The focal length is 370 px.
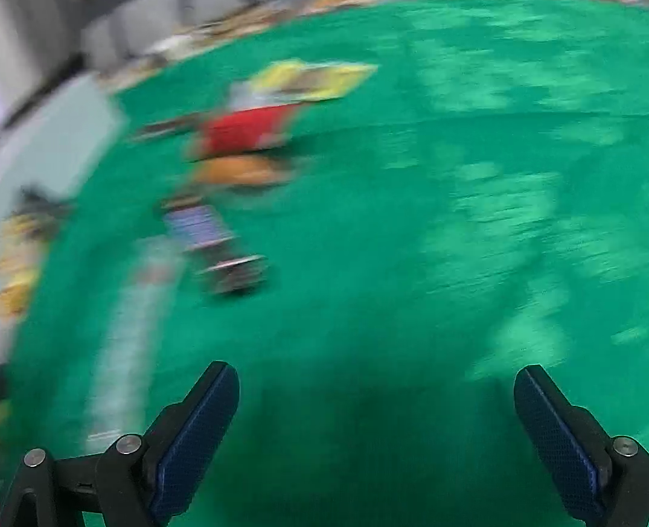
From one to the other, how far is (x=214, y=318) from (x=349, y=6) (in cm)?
84.3

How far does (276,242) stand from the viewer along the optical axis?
207mm

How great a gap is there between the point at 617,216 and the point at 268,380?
18.9 centimetres

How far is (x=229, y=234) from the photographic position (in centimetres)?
22.5

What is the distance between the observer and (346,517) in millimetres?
115

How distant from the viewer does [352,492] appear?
120 millimetres

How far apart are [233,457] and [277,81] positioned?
32.5 centimetres

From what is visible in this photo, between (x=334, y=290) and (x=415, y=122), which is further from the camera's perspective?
(x=415, y=122)

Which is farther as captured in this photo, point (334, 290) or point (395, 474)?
point (334, 290)

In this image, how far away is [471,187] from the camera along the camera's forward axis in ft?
0.61

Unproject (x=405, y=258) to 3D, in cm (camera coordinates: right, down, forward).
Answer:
(3.8, -0.2, 17.2)

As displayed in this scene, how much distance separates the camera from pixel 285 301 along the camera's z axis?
0.18m

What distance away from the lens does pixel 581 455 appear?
5.9cm

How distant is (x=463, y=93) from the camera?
0.24 m

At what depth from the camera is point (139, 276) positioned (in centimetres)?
23.4

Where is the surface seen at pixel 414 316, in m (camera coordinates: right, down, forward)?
(0.038, 0.022, 0.154)

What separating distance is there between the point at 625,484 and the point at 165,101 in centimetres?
56.0

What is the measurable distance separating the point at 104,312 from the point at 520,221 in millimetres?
262

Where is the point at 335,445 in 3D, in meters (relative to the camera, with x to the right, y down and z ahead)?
(0.003, 0.071, 0.133)

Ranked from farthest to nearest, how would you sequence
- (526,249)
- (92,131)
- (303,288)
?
(92,131) > (303,288) > (526,249)

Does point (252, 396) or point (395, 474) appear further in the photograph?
point (252, 396)

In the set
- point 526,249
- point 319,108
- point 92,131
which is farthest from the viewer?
point 92,131

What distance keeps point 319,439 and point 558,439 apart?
3.60 inches
